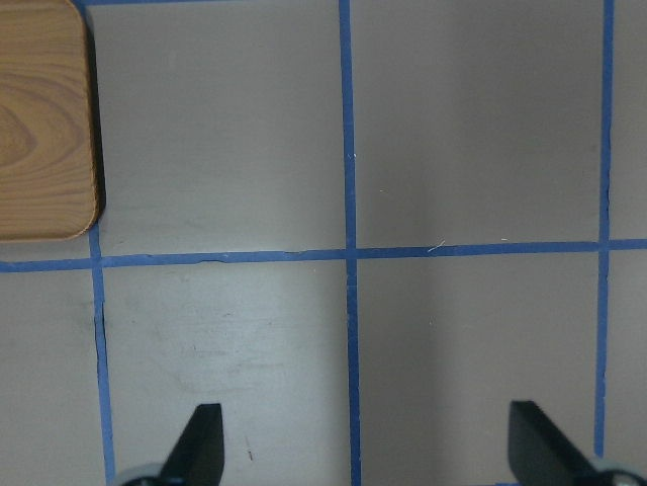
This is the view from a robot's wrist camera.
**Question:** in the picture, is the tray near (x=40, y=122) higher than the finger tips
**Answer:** yes

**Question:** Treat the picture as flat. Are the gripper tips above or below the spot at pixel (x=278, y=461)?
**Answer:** above

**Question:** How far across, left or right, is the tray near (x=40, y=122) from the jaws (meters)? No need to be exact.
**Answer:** 0.27 to the left

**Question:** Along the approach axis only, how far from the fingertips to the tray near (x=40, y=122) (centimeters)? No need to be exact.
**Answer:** 28

